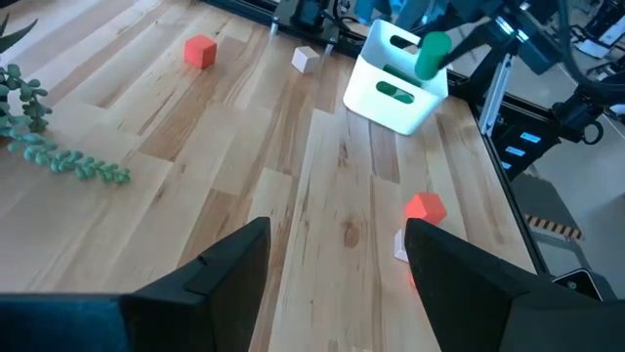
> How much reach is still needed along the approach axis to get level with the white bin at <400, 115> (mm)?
About 378 mm.
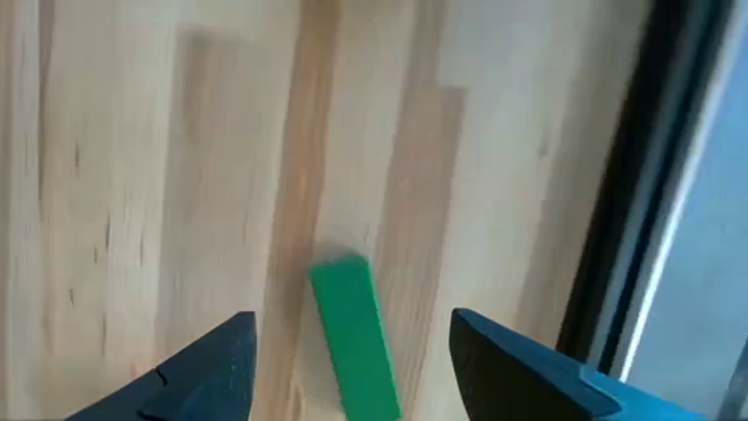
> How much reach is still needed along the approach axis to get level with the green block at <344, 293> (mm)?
About 75 mm.
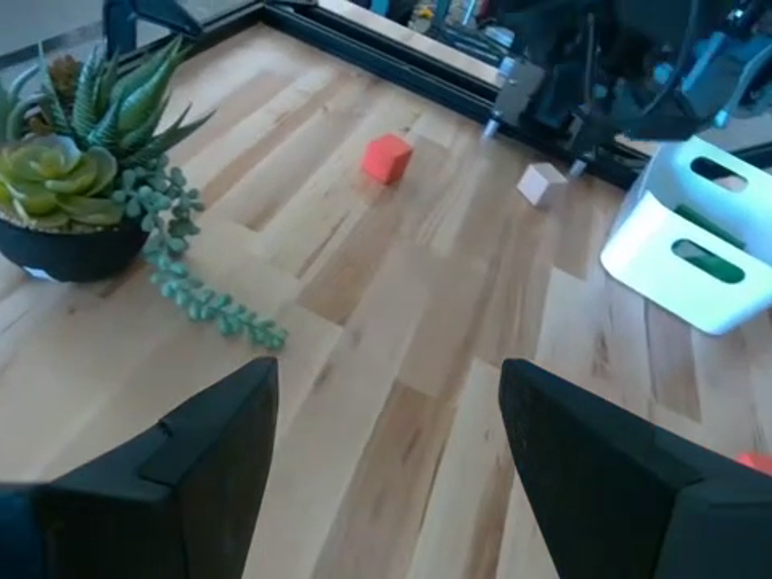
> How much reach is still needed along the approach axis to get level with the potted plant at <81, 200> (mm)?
About 176 mm.
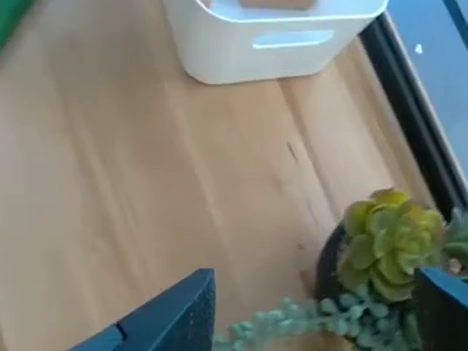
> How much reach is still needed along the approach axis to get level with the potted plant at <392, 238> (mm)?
About 136 mm.
